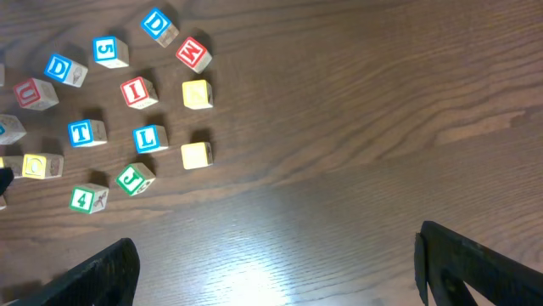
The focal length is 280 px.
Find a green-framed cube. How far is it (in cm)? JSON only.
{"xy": [137, 178], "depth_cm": 35.0}
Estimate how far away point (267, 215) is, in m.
0.38
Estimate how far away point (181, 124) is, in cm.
37.8
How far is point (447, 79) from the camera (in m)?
0.36
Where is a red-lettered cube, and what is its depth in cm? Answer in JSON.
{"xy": [138, 90], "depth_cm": 34.9}
